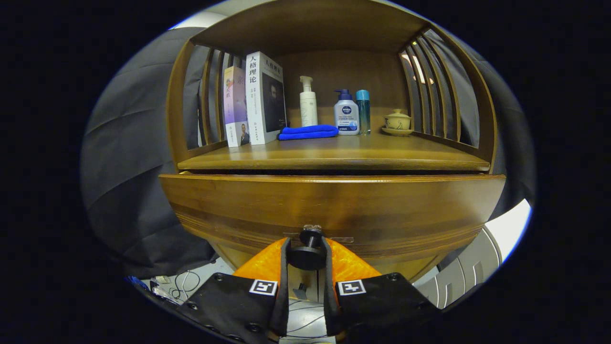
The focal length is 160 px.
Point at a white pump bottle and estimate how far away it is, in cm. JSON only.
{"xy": [306, 96], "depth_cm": 35.5}
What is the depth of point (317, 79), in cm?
41.4
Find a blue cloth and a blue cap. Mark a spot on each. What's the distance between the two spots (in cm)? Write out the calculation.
Blue cloth: at (315, 132), depth ≈ 33.5 cm
Blue cap: at (361, 93), depth ≈ 32.9 cm
Offset across the image ≈ 17.6 cm
Depth offset = 33.5 - 32.9 = 0.6 cm
Total distance = √(offset across the image² + depth offset²) = √(17.6² + 0.6²) = 17.6 cm
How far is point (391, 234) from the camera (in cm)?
14.4
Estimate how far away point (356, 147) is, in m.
0.215
